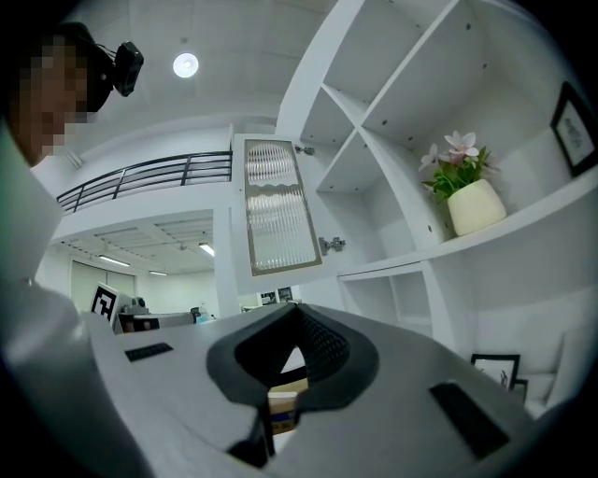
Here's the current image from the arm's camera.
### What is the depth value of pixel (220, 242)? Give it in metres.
About 1.603 metres from the camera.

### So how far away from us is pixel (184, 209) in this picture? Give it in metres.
Looks like 1.580 metres.

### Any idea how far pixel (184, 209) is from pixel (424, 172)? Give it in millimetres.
roughly 2276 millimetres

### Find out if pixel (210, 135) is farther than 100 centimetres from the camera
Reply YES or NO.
YES

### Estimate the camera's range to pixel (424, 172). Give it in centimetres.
24.4 centimetres or so.

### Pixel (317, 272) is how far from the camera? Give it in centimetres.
Approximately 41.9 centimetres.

